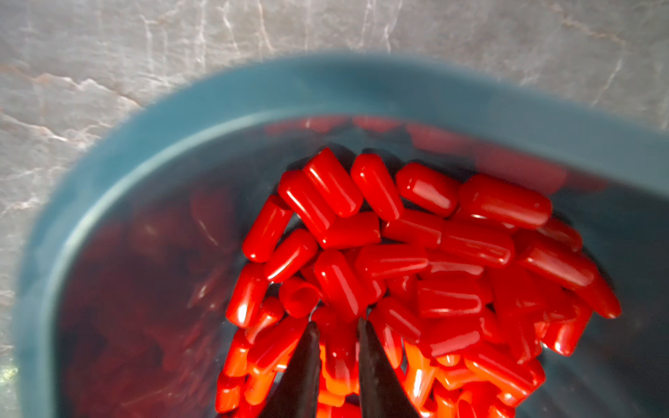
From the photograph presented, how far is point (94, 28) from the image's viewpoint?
0.08 meters

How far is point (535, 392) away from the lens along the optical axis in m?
0.11

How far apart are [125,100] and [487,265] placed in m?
0.14

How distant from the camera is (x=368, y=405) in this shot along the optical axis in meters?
0.06

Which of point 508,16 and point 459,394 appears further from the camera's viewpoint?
point 459,394

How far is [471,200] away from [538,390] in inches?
3.89

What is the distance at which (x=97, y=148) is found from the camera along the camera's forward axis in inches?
3.62

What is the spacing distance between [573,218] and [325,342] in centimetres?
9.7

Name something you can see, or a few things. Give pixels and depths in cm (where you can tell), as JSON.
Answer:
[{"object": "dark blue tray", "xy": [362, 83]}, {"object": "sleeves", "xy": [471, 202], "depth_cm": 7.5}]

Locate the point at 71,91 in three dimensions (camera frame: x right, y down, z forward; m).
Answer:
(-0.097, -0.038, 0.086)

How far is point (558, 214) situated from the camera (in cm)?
8.4

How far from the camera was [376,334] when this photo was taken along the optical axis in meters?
0.09

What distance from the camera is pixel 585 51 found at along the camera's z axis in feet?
0.26

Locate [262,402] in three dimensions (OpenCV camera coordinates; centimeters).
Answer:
(-3.5, 8.9, 11.2)

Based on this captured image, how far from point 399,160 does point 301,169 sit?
36 millimetres

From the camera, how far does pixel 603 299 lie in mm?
82
